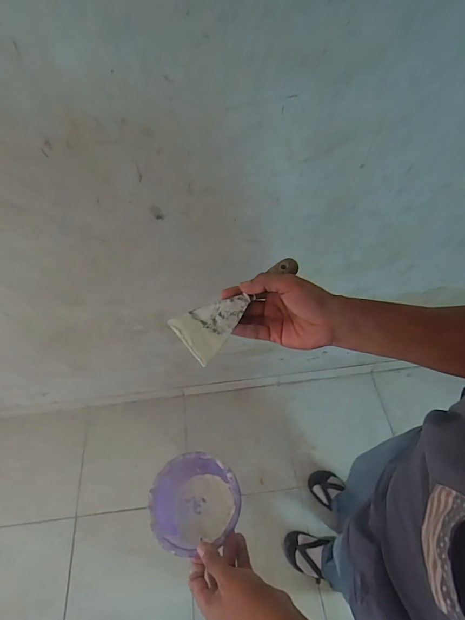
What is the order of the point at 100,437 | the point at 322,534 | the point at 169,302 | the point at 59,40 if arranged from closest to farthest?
1. the point at 59,40
2. the point at 169,302
3. the point at 322,534
4. the point at 100,437

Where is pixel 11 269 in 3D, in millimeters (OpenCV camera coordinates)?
(-512, -94, 848)

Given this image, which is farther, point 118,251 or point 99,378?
point 99,378

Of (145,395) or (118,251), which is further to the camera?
(145,395)

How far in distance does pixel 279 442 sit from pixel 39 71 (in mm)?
1336

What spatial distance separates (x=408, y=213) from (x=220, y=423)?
103.9 centimetres

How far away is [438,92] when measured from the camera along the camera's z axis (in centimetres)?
60.9

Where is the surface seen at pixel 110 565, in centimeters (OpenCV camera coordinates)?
(-40.5, 84.5, 121.2)

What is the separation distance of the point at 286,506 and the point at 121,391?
0.749m

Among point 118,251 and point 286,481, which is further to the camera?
point 286,481

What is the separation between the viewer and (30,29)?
48.2 cm

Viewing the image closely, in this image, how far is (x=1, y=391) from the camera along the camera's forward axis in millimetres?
1317

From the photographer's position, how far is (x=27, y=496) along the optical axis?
1362 mm

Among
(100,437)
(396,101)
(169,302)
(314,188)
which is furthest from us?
(100,437)

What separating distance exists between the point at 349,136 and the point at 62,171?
0.527 meters

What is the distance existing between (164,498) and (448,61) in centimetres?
80.8

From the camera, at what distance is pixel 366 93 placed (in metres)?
0.605

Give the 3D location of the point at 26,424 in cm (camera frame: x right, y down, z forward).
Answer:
(-85.1, 47.5, 151.6)

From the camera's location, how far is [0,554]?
1253mm

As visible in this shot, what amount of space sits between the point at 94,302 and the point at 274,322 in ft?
2.170

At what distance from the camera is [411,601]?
1.223ft

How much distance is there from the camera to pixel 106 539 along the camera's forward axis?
1.250 metres

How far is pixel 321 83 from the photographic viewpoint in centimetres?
57.7
